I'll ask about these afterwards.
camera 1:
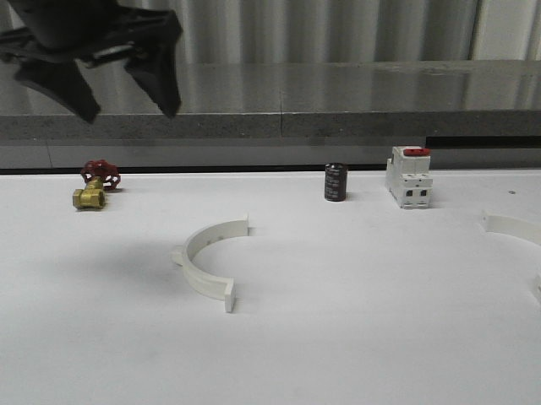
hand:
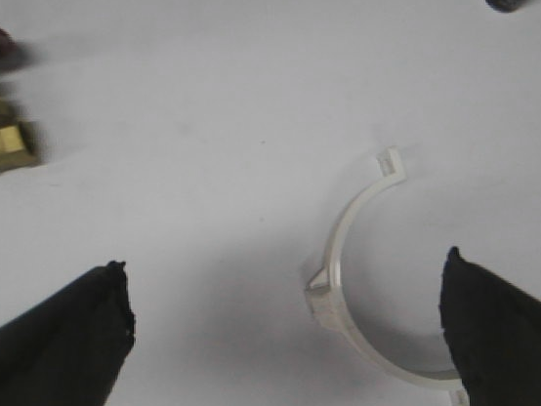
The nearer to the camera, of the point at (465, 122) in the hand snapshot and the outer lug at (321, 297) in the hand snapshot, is the outer lug at (321, 297) in the hand snapshot.
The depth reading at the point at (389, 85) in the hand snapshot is 30 centimeters.
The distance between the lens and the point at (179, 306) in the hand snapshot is 27 centimeters.
